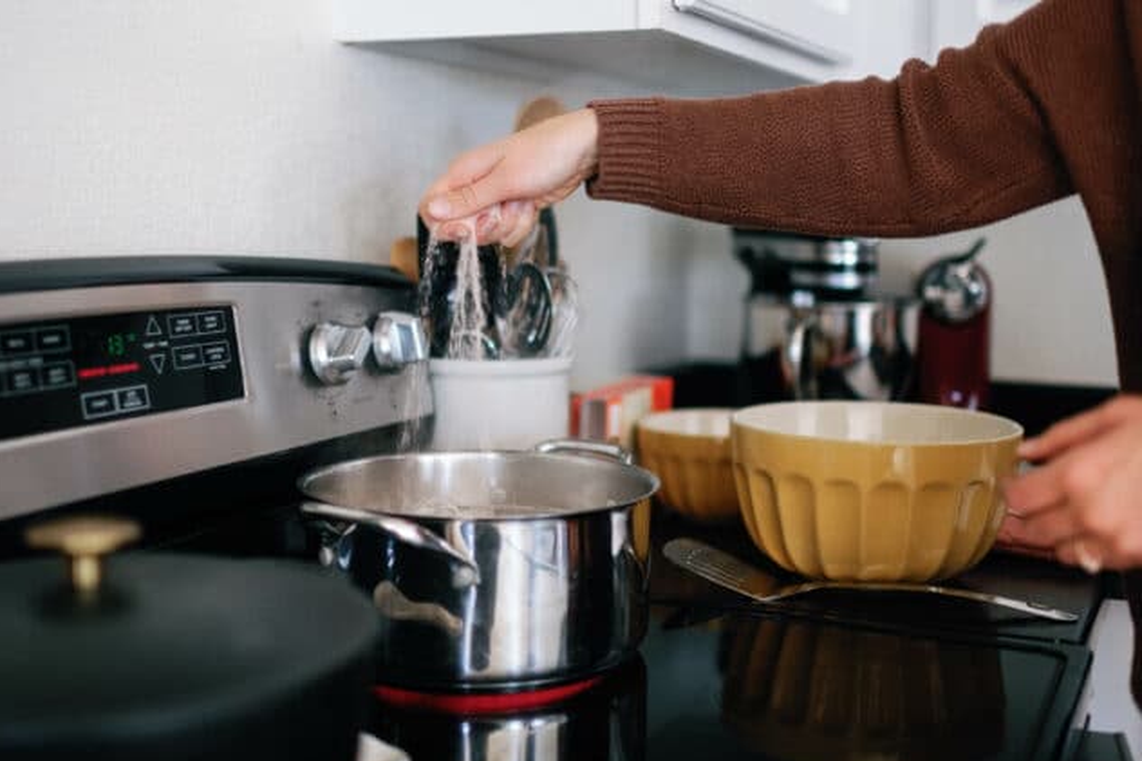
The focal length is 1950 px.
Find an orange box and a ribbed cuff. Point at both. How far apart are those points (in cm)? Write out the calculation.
Orange box: pixel (618, 407), depth ≈ 188.1 cm
Ribbed cuff: pixel (627, 150), depth ≈ 154.2 cm
Offset across the image ≈ 20.8 cm
Depth offset = 188.1 - 154.2 = 33.9 cm
Total distance = √(offset across the image² + depth offset²) = √(20.8² + 33.9²) = 39.8 cm
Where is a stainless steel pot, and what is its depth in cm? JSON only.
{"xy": [490, 561], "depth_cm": 125.5}
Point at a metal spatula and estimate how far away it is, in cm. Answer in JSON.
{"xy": [776, 588], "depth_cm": 158.0}
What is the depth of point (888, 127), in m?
1.561
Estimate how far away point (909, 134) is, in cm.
155.1
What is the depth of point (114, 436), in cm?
130.2
